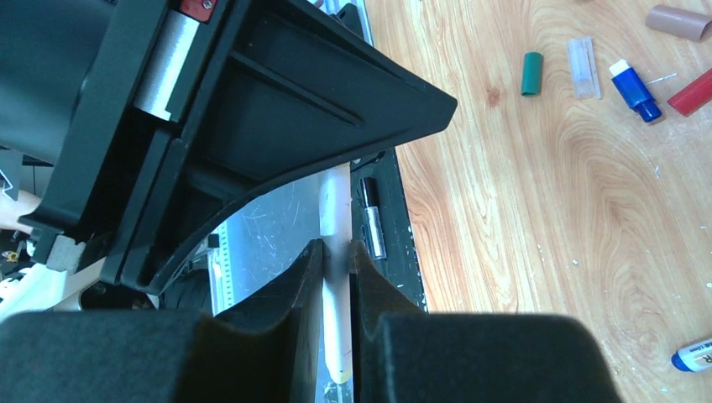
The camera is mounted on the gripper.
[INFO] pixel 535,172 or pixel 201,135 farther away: Pixel 535,172.
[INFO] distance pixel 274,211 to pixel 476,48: 38.0 cm.
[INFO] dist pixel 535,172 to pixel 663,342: 13.0 cm.
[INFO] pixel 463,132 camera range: 31.9 cm.
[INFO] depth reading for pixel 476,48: 31.2 cm.
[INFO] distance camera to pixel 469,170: 31.5 cm.
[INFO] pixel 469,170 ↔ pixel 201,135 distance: 25.3 cm.
